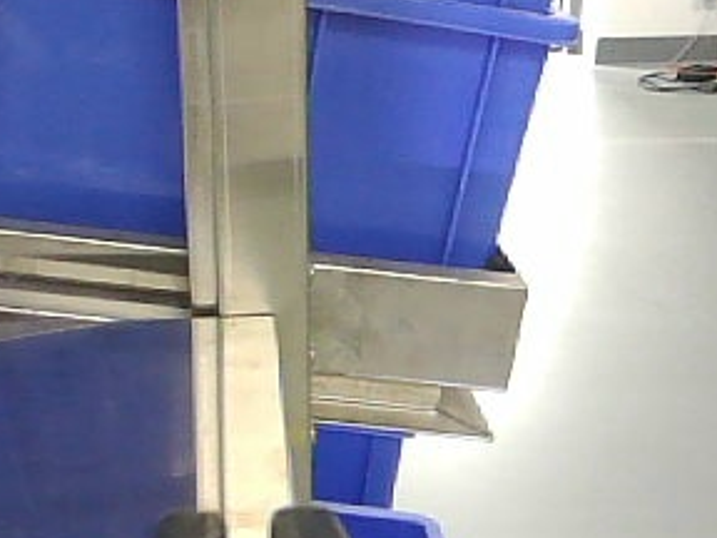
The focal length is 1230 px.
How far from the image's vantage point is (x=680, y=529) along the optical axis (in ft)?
6.377

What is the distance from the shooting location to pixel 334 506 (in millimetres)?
1236

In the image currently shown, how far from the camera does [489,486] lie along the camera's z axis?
2.049 meters

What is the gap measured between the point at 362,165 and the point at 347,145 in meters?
0.015

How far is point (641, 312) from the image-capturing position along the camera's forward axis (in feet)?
9.205

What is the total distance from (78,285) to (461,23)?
257 mm

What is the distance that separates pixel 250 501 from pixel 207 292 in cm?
19.8

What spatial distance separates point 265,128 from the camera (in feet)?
2.009

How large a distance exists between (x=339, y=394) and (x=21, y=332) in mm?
203

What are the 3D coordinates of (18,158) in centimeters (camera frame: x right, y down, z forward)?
(-19.8, -6.5, 70.6)

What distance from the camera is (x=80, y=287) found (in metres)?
0.676

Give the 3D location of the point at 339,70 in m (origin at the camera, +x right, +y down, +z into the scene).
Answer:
(-0.011, -0.112, 0.704)

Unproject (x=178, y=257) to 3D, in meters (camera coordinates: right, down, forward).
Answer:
(-0.100, -0.006, 0.675)

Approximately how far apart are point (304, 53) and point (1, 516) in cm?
26.9

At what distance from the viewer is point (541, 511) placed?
1.979m

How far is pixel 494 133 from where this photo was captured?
729 mm

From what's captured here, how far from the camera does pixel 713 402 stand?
2373 mm
